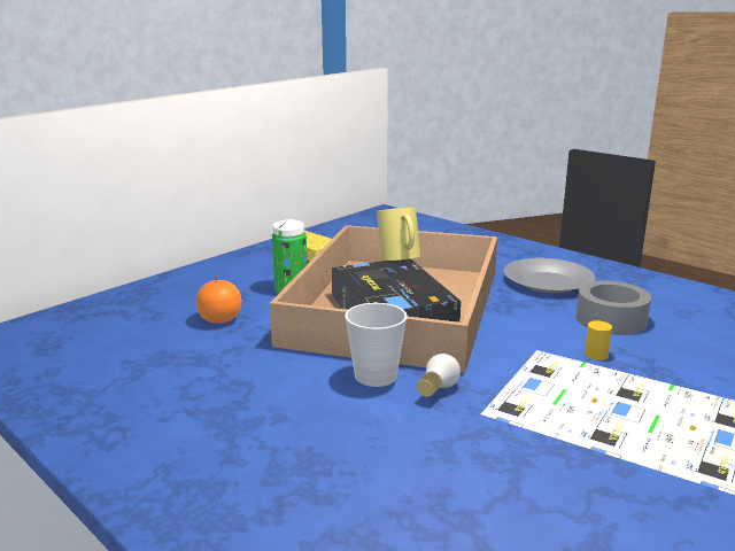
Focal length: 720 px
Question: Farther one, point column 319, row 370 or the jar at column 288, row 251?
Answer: jar at column 288, row 251

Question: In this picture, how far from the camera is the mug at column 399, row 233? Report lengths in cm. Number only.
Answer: 128

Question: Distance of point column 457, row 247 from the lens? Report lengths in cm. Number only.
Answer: 139

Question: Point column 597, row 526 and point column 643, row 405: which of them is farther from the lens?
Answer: point column 643, row 405

